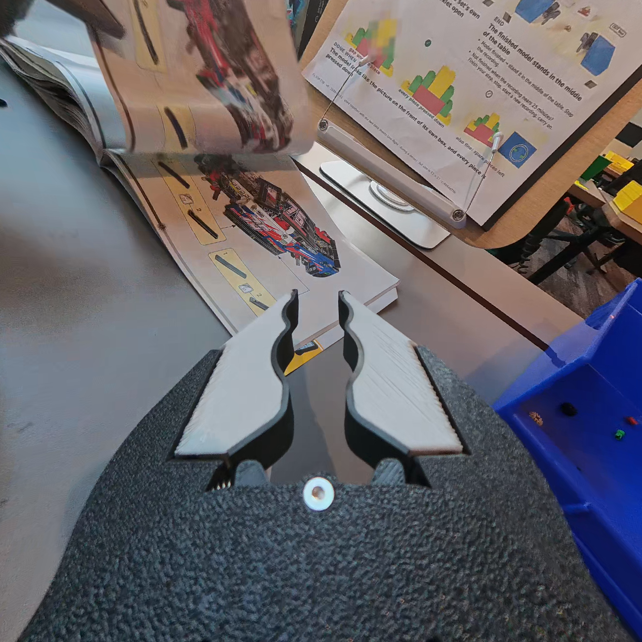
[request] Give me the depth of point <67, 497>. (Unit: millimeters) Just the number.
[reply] 119
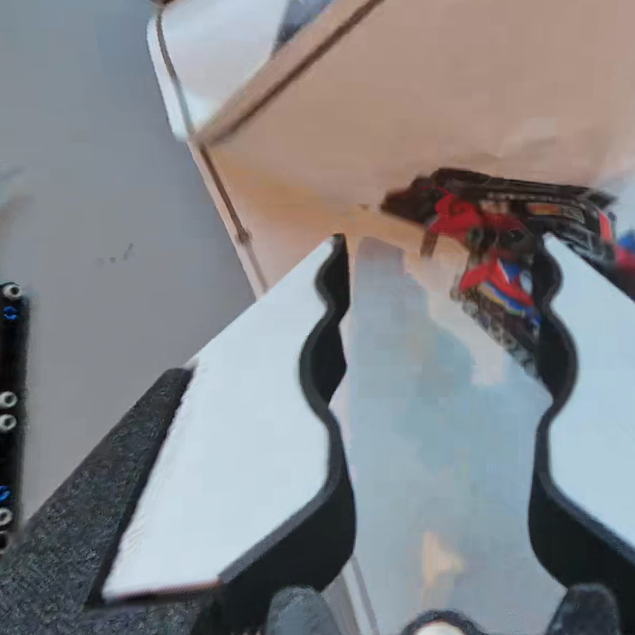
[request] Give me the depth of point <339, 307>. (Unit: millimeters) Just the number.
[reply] 130
